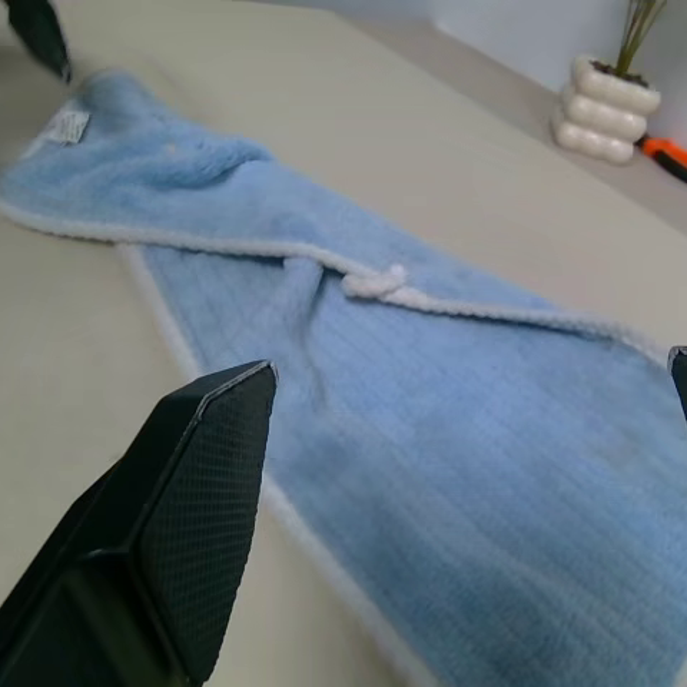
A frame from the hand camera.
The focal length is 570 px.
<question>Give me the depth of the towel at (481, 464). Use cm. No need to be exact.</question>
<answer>approx. 23 centimetres</answer>
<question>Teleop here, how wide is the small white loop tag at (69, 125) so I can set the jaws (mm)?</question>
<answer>approx. 20 millimetres</answer>
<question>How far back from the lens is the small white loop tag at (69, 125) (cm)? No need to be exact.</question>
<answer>approx. 33 centimetres</answer>
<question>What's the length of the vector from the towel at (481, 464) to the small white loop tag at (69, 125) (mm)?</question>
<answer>approx. 310 millimetres</answer>
